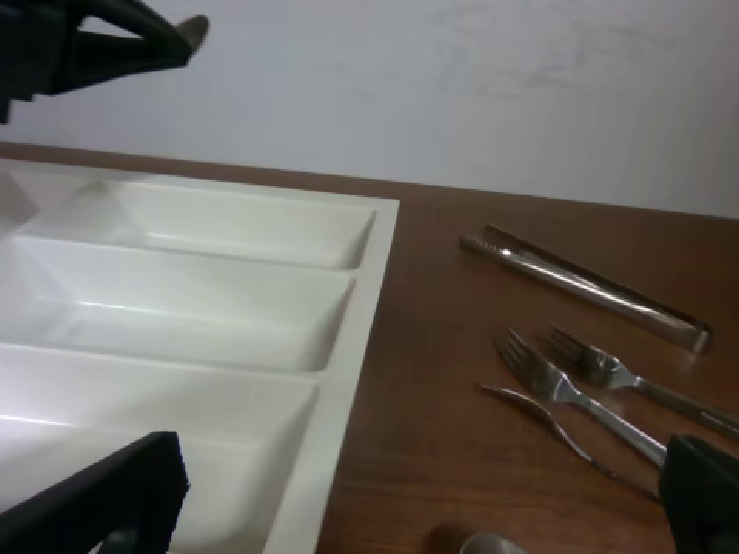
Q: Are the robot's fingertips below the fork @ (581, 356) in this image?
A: Yes.
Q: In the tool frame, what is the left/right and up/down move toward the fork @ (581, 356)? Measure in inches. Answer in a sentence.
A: The in-plane displacement from the gripper axis to the fork @ (581, 356) amounts to 4.5 inches right and 5.0 inches down.
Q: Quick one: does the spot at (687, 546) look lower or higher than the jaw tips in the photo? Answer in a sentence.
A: The spot at (687, 546) is lower in the photo.
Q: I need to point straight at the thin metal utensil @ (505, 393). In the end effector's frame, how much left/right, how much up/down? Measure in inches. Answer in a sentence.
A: The sideways and vertical offset from the gripper's axis to the thin metal utensil @ (505, 393) is 2.2 inches right and 5.3 inches down.
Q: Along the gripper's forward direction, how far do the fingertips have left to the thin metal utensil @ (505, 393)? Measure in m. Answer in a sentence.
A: Depth-wise, along the approach, the thin metal utensil @ (505, 393) lies in front of the fingers by 0.193 meters.
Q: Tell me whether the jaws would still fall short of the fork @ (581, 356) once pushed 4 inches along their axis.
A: Yes.
